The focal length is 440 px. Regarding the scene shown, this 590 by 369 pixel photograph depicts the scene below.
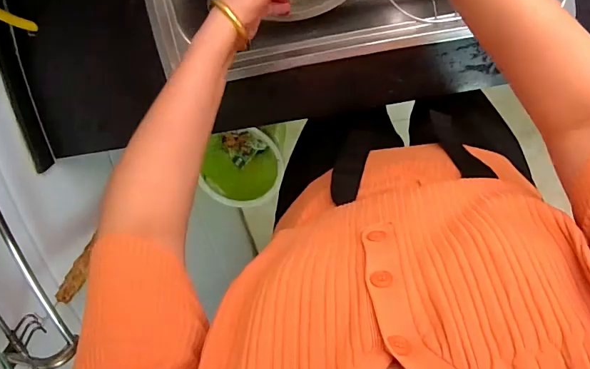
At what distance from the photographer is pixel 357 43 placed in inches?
20.97

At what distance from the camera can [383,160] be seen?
1.567ft

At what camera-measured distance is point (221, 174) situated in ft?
4.118

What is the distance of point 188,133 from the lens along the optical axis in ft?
1.244

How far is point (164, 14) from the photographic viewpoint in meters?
0.541

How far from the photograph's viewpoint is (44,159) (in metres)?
0.648

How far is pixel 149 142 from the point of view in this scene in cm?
36.1

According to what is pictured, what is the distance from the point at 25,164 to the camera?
2.023ft
